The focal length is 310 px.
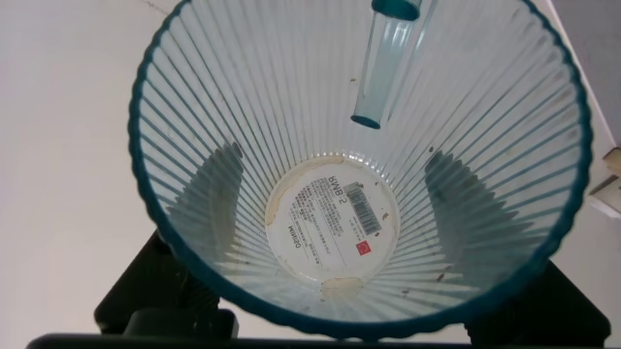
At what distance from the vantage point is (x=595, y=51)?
379mm

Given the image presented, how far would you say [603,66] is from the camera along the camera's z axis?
15.68 inches
